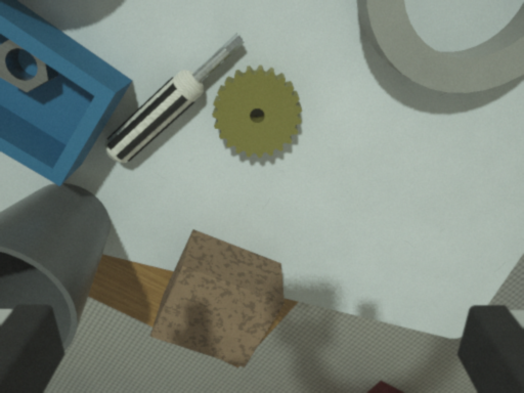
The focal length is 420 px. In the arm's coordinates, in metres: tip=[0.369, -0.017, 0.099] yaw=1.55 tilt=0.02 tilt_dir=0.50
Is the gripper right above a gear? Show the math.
Gear: pixel (253, 126)
Going straight down, the gripper lands at: (260, 125)
Error right in the picture ≈ -0.004 m
Error up in the picture ≈ -0.001 m
Picture right, in the arm's axes = (cos(yaw), sin(yaw)) = (cos(1.55), sin(1.55)) = (0.021, 1.000)
Picture up, in the arm's axes = (-sin(yaw), cos(yaw)) = (-1.000, 0.021)
Move = error right · picture right + error up · picture up = -0.004 · (0.021, 1.000) + (-0.001) · (-1.000, 0.021) = (0.001, -0.004) m
Target = tip + move = (0.369, -0.017) + (0.001, -0.004) = (0.370, -0.021) m
Length of the move = √(0.001² + (-0.004)²) = 0.004 m
Lined up (within 0.02 m)? 0.004 < 0.02, so yes
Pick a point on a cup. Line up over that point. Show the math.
Cup: pixel (54, 247)
Going straight down, the gripper lands at: (260, 125)
Error right in the picture ≈ -0.102 m
Error up in the picture ≈ -0.046 m
Picture right, in the arm's axes = (cos(yaw), sin(yaw)) = (cos(1.55), sin(1.55)) = (0.021, 1.000)
Picture up, in the arm's axes = (-sin(yaw), cos(yaw)) = (-1.000, 0.021)
Move = error right · picture right + error up · picture up = -0.102 · (0.021, 1.000) + (-0.046) · (-1.000, 0.021) = (0.044, -0.103) m
Target = tip + move = (0.369, -0.017) + (0.044, -0.103) = (0.413, -0.120) m
Length of the move = √(0.044² + (-0.103)²) = 0.112 m
Lined up already (within 0.02 m)? 0.112 ≥ 0.02, so no
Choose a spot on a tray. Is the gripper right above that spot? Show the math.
Tray: pixel (56, 100)
Going straight down, the gripper lands at: (260, 125)
Error right in the picture ≈ -0.119 m
Error up in the picture ≈ 0.011 m
Picture right, in the arm's axes = (cos(yaw), sin(yaw)) = (cos(1.55), sin(1.55)) = (0.021, 1.000)
Picture up, in the arm's axes = (-sin(yaw), cos(yaw)) = (-1.000, 0.021)
Move = error right · picture right + error up · picture up = -0.119 · (0.021, 1.000) + 0.011 · (-1.000, 0.021) = (-0.013, -0.119) m
Target = tip + move = (0.369, -0.017) + (-0.013, -0.119) = (0.356, -0.136) m
Length of the move = √((-0.013)² + (-0.119)²) = 0.120 m
Lined up (within 0.02 m)? 0.120 ≥ 0.02, so no
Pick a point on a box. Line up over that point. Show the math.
Box: pixel (219, 300)
Going straight down, the gripper lands at: (260, 125)
Error right in the picture ≈ -0.025 m
Error up in the picture ≈ -0.104 m
Picture right, in the arm's axes = (cos(yaw), sin(yaw)) = (cos(1.55), sin(1.55)) = (0.021, 1.000)
Picture up, in the arm's axes = (-sin(yaw), cos(yaw)) = (-1.000, 0.021)
Move = error right · picture right + error up · picture up = -0.025 · (0.021, 1.000) + (-0.104) · (-1.000, 0.021) = (0.103, -0.027) m
Target = tip + move = (0.369, -0.017) + (0.103, -0.027) = (0.472, -0.044) m
Length of the move = √(0.103² + (-0.027)²) = 0.106 m
Lined up already (within 0.02 m)? 0.106 ≥ 0.02, so no
